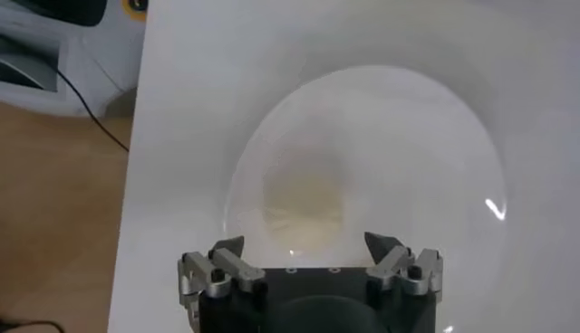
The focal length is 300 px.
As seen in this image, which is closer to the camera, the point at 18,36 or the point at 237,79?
the point at 237,79

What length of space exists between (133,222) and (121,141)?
29.60 inches

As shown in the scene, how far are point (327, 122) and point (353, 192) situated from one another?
0.258 feet

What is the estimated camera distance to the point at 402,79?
30.1 centimetres

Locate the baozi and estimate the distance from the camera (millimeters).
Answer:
[304,204], 307 millimeters

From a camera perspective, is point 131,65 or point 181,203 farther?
point 131,65

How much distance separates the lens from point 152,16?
0.903 feet

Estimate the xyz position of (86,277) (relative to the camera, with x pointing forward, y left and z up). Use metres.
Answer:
(0.959, 0.668, -0.342)

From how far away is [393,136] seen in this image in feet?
1.04

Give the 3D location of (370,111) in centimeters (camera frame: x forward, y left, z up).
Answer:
(30.8, -8.0, 6.2)

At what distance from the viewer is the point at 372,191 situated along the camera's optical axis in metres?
0.32

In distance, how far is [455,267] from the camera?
34.4 cm

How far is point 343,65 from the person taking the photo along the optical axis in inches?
12.26

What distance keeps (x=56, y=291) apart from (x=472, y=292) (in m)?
1.16

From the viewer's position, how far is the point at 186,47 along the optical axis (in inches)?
11.10

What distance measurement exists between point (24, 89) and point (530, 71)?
979 mm

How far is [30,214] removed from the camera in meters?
0.92

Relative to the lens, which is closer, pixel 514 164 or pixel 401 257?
pixel 401 257
